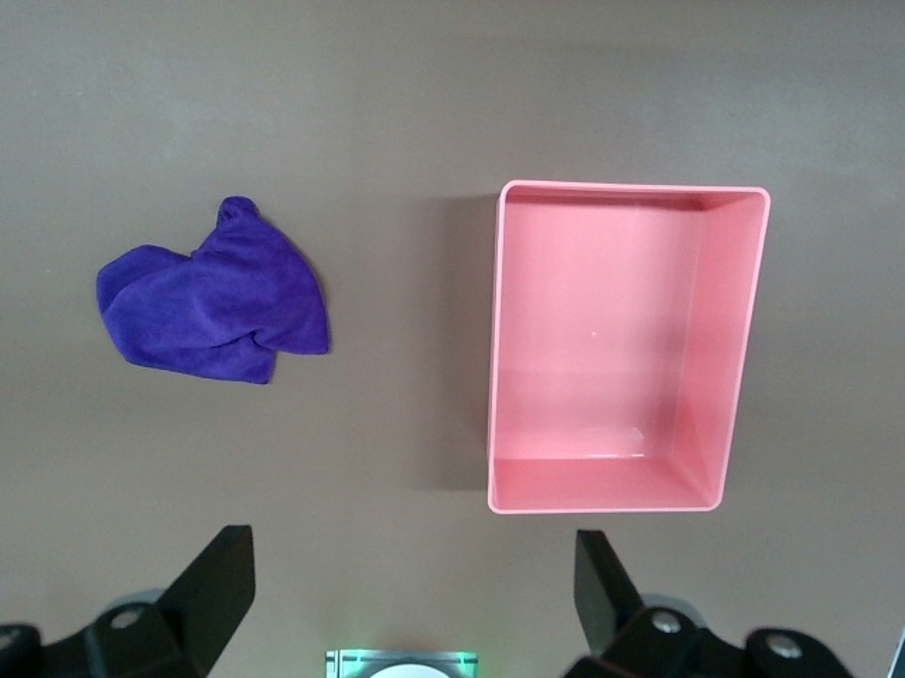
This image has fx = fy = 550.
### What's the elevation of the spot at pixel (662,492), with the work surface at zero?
about 7.0 cm

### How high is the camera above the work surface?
about 57.1 cm

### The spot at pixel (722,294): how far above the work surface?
about 5.3 cm

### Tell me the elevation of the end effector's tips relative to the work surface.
about 42.8 cm

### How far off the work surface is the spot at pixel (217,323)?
about 3.6 cm

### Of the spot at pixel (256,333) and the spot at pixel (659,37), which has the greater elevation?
the spot at pixel (256,333)

